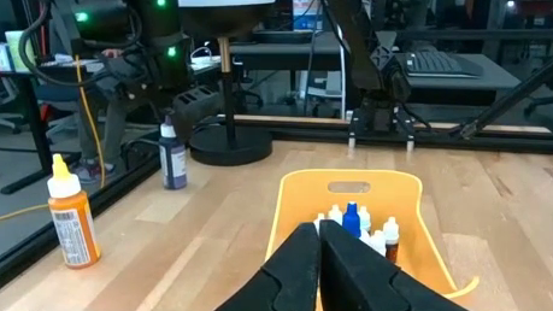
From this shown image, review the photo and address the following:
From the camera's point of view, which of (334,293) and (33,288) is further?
(33,288)

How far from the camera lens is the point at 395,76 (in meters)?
0.689

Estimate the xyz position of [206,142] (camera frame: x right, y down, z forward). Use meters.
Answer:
(-0.126, -0.022, 0.708)

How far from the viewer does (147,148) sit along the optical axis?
657mm

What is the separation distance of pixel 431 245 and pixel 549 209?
10.52 inches

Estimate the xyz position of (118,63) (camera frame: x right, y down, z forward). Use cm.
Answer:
(-18.1, -10.6, 45.4)

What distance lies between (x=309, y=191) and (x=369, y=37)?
0.347m

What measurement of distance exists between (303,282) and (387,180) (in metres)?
0.361

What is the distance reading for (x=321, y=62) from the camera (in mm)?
1070

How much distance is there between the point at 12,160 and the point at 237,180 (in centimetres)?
297.0

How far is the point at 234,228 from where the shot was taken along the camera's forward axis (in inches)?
18.62

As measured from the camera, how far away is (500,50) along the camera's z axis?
3.326 meters

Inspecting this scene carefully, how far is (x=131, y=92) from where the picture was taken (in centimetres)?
45.5

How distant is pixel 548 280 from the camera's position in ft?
1.201

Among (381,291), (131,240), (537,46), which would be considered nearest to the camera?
(381,291)

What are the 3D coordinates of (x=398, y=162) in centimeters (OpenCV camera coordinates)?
(21.0, 1.2, 66.9)

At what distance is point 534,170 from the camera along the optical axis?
62.1 centimetres

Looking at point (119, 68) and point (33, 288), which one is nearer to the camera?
point (33, 288)

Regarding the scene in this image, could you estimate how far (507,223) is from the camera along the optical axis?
0.468 m

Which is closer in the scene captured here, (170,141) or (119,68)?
(119,68)

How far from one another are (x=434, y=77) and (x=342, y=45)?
52.3 cm

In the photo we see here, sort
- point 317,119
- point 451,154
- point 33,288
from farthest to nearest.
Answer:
point 317,119 → point 451,154 → point 33,288

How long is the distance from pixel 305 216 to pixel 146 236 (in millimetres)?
189
